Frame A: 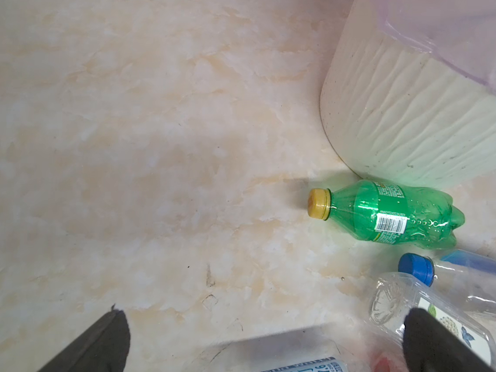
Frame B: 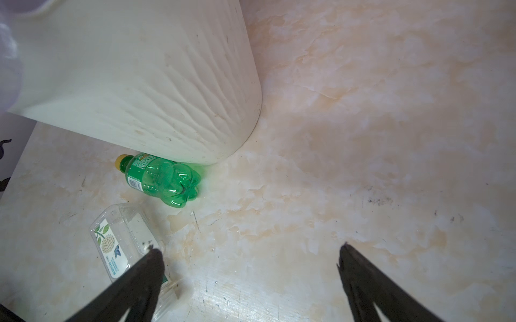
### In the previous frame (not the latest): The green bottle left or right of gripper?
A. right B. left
A. right

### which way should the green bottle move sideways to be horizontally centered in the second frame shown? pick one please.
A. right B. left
A. right

